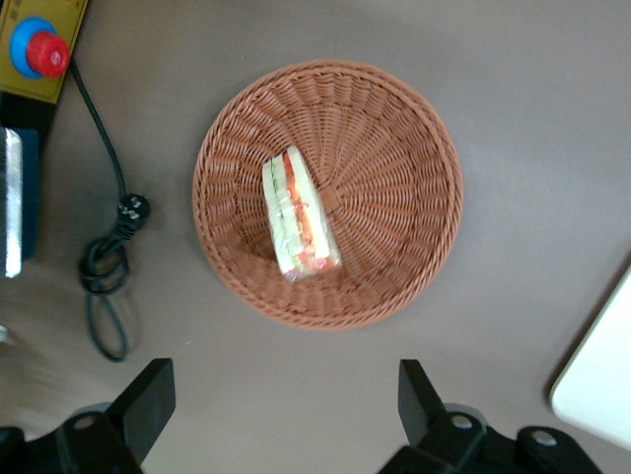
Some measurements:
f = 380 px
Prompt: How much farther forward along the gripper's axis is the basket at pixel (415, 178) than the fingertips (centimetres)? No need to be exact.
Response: 31

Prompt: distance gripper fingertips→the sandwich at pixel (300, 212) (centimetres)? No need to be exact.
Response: 23

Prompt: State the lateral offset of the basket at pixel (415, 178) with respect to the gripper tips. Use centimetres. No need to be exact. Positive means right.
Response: +13

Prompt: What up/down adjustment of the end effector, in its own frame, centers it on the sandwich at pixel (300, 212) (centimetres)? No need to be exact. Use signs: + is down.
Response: -4

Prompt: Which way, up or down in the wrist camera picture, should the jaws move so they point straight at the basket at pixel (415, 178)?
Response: up

